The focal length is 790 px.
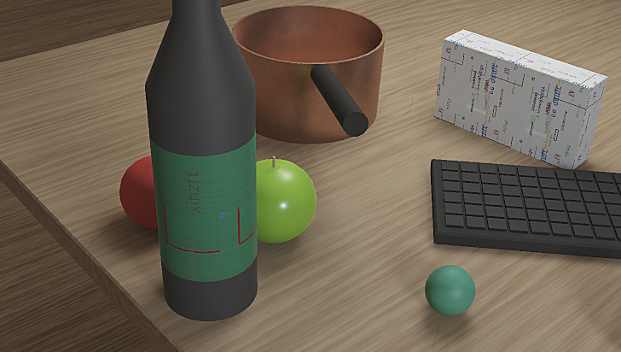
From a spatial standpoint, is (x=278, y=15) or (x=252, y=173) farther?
(x=278, y=15)

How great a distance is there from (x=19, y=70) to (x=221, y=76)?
0.564 meters

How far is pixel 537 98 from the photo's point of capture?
0.814m

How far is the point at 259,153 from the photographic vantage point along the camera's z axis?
83.8 cm

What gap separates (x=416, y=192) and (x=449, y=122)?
15.5 centimetres

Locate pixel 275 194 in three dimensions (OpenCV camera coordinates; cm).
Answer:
(-2.9, 1.5, 66.4)

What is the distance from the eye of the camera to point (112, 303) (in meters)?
1.755

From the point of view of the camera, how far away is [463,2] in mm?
1245

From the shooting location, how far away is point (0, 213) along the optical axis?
2.033 m

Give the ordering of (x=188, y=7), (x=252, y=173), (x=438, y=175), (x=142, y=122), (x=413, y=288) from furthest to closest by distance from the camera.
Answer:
(x=142, y=122)
(x=438, y=175)
(x=413, y=288)
(x=252, y=173)
(x=188, y=7)

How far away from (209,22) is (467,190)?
343 mm

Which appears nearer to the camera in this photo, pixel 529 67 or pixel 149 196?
pixel 149 196

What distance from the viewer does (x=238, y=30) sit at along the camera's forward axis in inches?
35.26

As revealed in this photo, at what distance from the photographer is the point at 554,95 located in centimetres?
79.9

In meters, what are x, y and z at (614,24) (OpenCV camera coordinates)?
(0.457, -0.228, 1.186)

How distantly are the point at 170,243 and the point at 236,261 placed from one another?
0.051 metres

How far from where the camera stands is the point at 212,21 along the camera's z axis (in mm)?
516
